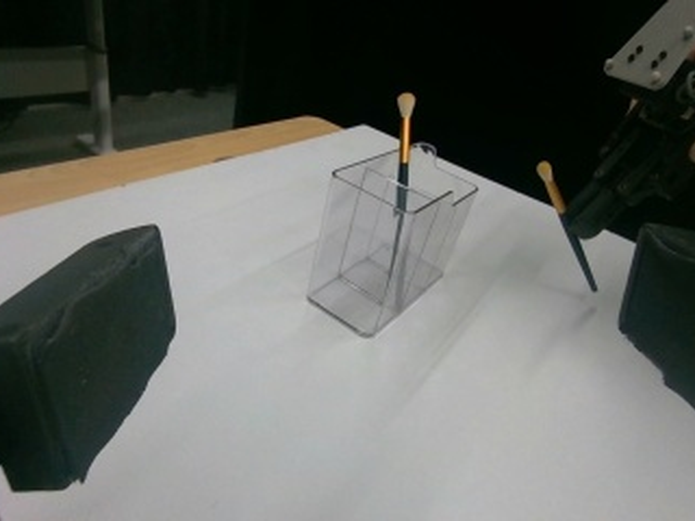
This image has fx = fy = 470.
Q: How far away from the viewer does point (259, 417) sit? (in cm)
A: 25.8 cm
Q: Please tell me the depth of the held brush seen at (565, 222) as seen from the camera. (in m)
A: 0.375 m
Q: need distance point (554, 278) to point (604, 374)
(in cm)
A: 12.9 cm
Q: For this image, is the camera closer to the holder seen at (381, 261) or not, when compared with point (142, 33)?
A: yes
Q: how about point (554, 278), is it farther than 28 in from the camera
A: no
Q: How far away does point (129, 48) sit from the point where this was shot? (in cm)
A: 221.5 cm
